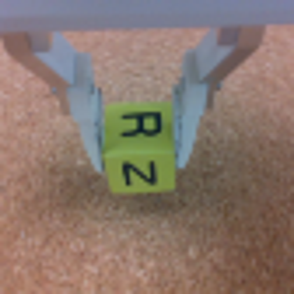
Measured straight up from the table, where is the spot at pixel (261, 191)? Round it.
0.00 metres
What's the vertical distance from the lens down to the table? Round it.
0.22 metres
